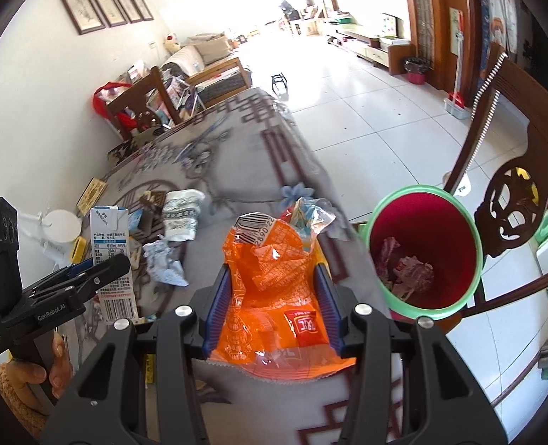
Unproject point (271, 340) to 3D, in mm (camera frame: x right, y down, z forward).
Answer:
(-1, 63, 105)

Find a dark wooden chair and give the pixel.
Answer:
[512, 189]

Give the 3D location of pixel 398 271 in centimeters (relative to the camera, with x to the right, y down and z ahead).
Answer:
(28.1, 11.4, 42.5)

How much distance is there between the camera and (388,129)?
4.345 ft

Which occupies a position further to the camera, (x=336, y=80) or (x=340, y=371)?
(x=336, y=80)

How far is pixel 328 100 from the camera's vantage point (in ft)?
5.626

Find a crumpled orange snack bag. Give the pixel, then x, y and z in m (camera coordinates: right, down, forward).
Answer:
(271, 295), at (-0.001, 0.040, 0.114)

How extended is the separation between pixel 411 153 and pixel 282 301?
146.6cm

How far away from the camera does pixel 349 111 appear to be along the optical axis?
1.549m

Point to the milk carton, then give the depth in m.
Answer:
[111,238], 0.149 m

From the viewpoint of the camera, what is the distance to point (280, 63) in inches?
101.00

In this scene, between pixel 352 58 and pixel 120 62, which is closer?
pixel 120 62

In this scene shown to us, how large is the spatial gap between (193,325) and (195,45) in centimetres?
374.6

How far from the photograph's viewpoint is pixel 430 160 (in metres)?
1.095

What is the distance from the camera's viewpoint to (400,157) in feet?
3.865

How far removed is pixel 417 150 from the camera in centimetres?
116.2

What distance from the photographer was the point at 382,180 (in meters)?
1.139

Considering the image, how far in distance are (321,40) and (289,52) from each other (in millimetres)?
855

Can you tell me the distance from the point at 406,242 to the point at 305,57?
3.164 metres

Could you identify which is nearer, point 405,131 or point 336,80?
point 405,131
